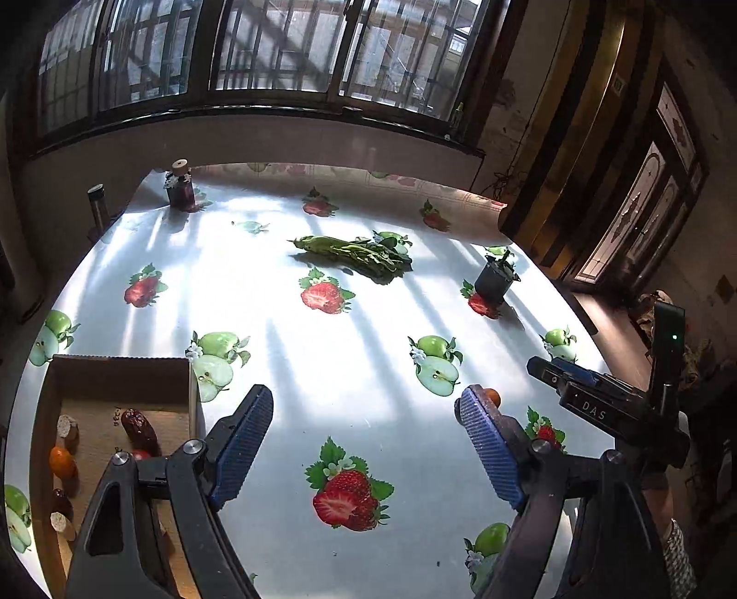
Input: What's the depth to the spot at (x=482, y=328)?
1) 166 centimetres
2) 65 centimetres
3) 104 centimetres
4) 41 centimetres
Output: 4
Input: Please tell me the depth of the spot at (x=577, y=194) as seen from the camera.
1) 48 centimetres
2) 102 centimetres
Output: 2
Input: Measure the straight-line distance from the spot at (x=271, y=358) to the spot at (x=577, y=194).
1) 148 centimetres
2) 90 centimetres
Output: 1
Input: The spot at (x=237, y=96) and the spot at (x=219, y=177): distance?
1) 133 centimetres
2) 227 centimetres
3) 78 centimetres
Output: 3
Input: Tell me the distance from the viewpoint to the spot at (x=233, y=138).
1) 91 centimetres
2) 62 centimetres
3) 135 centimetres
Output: 1
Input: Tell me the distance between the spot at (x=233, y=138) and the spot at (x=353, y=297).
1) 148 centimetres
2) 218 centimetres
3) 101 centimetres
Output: 3
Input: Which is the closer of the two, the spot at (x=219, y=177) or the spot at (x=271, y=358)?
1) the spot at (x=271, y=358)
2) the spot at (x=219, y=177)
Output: 1
